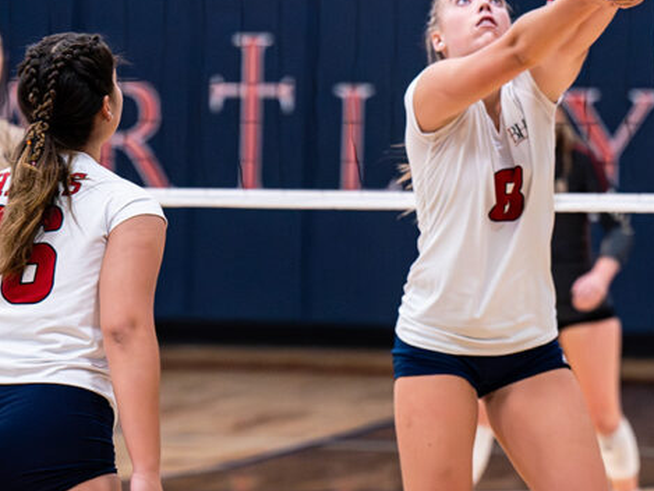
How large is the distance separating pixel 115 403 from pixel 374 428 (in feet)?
35.2

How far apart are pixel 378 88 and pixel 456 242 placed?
13.5 meters

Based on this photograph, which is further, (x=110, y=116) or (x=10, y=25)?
(x=10, y=25)

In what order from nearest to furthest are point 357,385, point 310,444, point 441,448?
point 441,448 < point 310,444 < point 357,385

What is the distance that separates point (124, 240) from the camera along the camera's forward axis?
20.4 ft

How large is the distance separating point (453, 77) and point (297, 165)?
14.1 m

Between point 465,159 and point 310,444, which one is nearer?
point 465,159

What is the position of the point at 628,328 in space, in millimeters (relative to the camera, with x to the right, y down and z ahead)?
(2013, 555, 21449)

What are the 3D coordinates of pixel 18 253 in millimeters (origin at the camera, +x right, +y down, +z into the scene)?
(-592, 14, 6209)

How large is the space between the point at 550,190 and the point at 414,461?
83cm

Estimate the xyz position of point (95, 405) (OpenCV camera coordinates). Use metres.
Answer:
(-0.44, 0.30, 6.18)

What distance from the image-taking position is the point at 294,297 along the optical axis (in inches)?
859

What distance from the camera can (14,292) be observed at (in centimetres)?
620

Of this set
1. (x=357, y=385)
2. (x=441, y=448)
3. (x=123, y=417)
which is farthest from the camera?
(x=357, y=385)

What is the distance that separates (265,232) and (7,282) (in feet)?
51.2

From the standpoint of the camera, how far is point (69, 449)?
5976mm

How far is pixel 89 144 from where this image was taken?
21.5 feet

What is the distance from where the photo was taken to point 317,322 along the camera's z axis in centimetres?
2190

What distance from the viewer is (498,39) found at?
24.2 ft

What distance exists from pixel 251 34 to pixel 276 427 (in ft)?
14.6

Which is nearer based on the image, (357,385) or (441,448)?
(441,448)

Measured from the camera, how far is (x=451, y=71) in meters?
7.38

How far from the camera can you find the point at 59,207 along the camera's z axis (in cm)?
630
